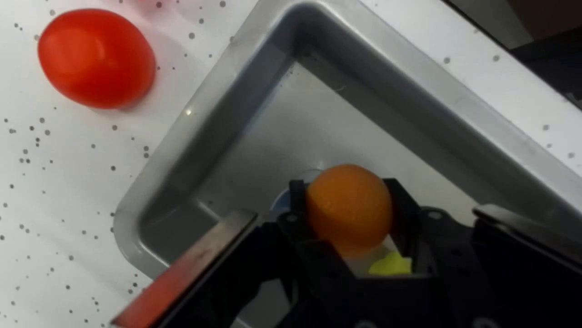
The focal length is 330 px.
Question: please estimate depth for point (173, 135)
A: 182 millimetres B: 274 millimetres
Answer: A: 182 millimetres

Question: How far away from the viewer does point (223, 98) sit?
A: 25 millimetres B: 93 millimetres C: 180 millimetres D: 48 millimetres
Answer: C: 180 millimetres

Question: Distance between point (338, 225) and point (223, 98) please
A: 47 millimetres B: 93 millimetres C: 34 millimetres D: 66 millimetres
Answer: B: 93 millimetres

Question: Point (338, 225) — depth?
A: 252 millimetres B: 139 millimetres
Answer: B: 139 millimetres

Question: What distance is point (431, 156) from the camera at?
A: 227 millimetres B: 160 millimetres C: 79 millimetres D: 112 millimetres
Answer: A: 227 millimetres

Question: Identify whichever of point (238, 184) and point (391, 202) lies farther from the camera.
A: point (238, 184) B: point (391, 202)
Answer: A: point (238, 184)

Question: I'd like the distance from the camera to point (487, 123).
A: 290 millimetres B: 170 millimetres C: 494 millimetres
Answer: B: 170 millimetres

